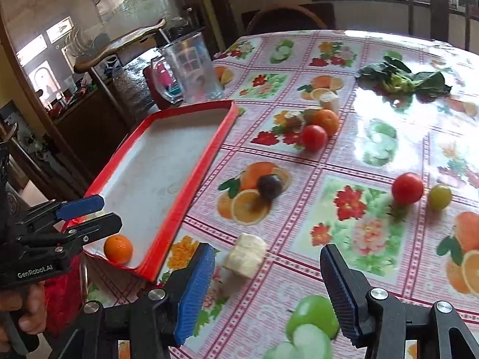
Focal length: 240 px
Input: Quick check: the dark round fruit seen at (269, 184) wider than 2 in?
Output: No.
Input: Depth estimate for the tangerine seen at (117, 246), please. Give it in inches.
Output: 8.5 in.
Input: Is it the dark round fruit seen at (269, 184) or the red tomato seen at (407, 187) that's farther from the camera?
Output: The dark round fruit.
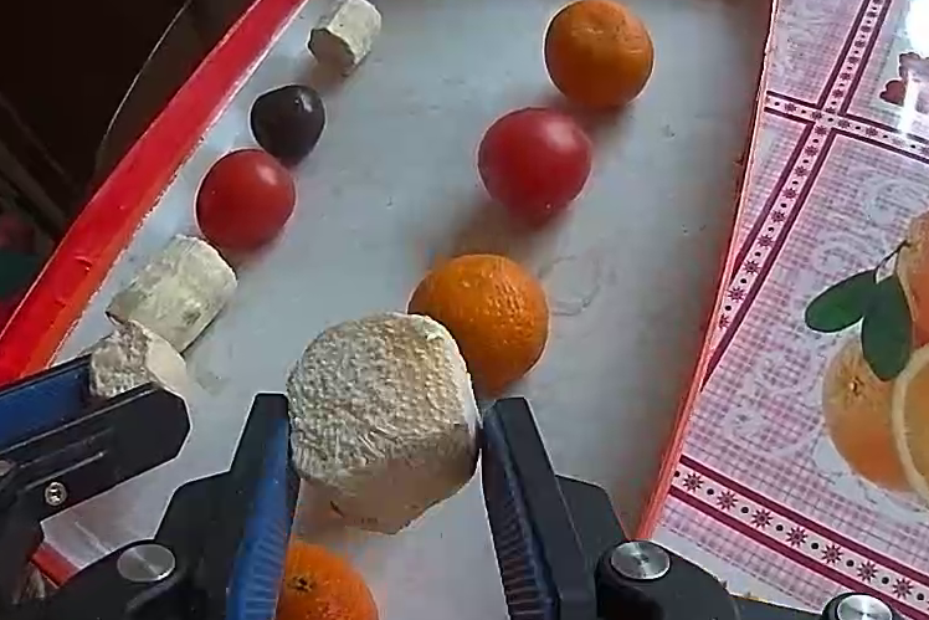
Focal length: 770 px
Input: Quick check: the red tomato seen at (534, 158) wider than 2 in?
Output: No.
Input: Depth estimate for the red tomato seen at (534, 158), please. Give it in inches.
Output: 8.1 in.
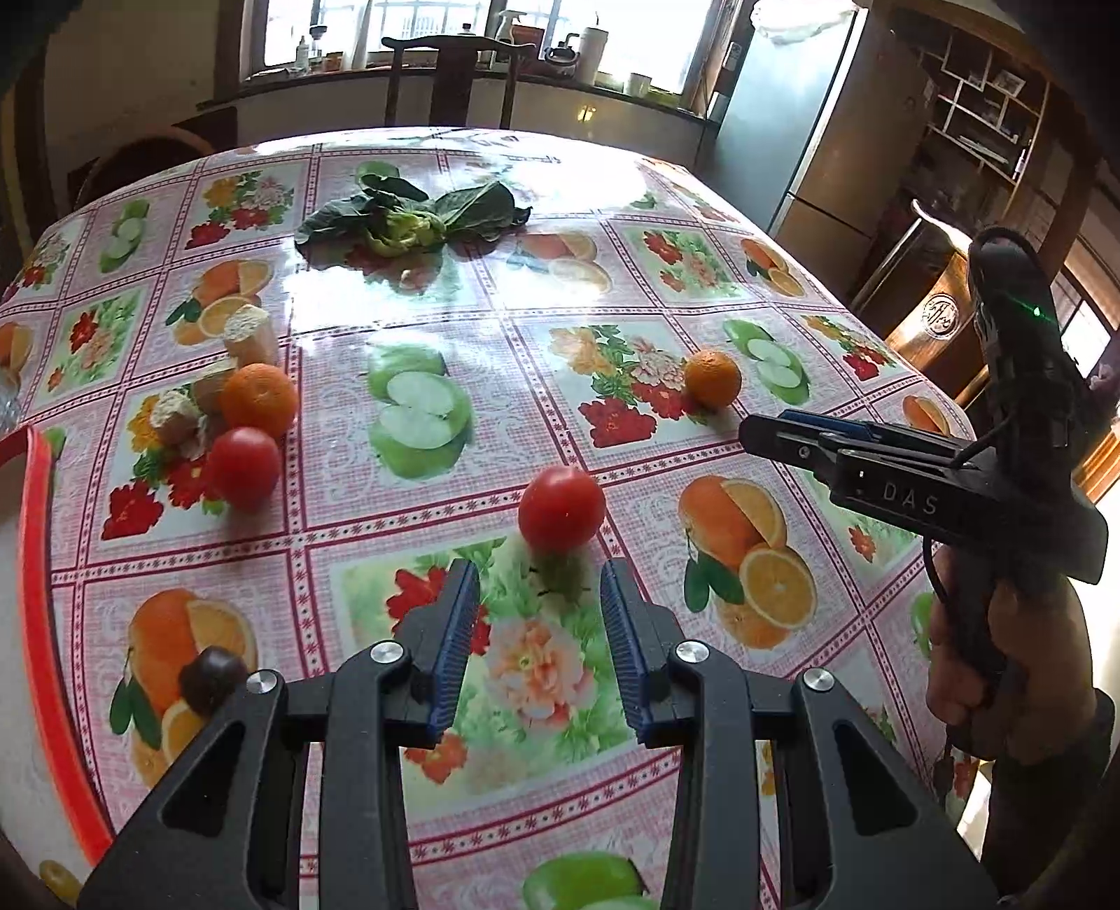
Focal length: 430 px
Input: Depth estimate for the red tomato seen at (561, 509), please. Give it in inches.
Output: 5.9 in.
